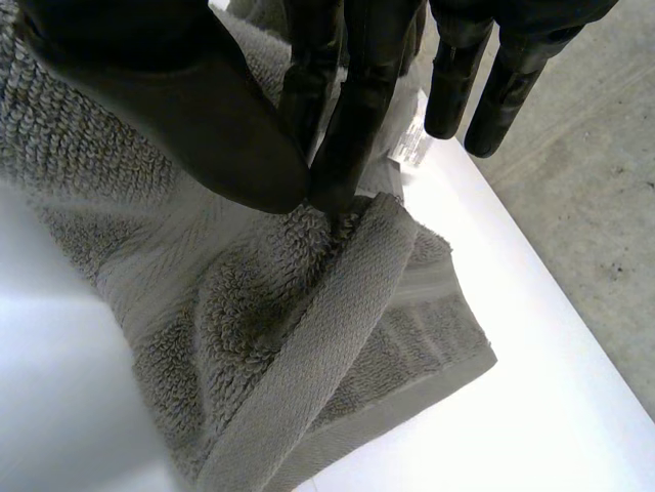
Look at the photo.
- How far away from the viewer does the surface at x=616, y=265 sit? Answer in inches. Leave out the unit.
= 21.8
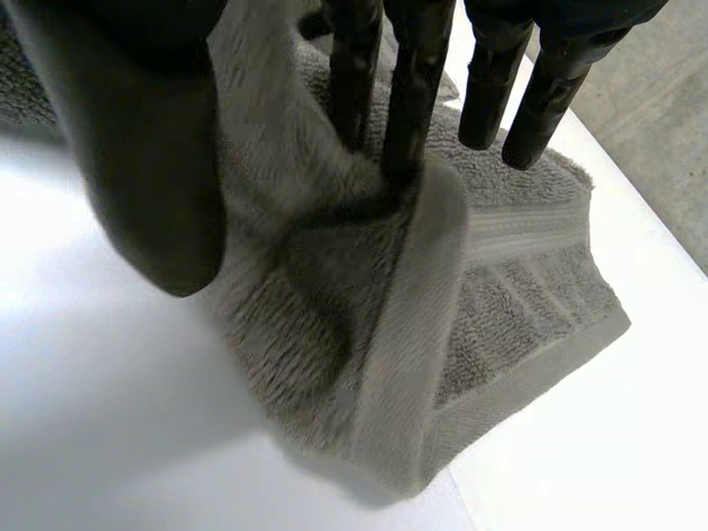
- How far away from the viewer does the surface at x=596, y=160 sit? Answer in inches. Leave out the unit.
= 21.6
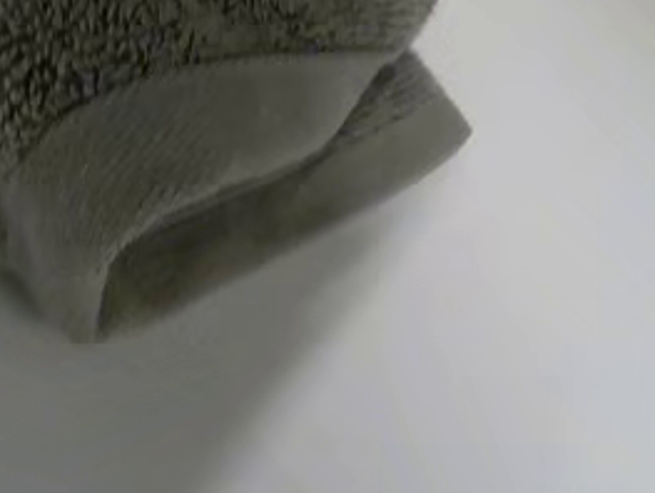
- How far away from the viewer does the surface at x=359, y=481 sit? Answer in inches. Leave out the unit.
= 11.4
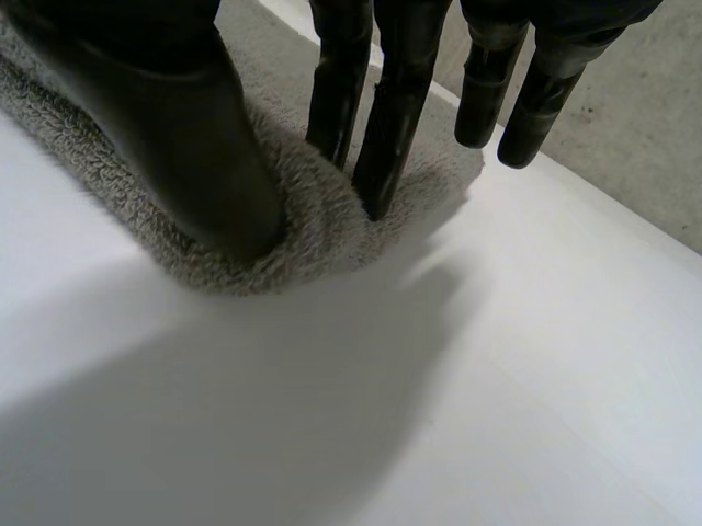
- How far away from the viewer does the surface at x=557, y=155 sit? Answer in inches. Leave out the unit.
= 24.3
